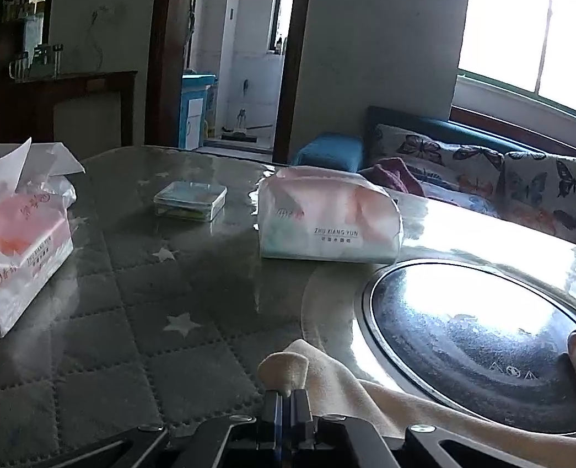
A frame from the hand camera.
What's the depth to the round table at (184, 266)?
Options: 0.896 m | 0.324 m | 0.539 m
0.324 m
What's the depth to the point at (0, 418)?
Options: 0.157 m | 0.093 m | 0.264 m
0.157 m
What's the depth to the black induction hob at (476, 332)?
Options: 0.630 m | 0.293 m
0.293 m
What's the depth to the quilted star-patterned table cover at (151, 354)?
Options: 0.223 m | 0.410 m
0.223 m
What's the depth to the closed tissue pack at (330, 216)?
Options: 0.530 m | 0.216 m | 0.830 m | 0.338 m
0.338 m
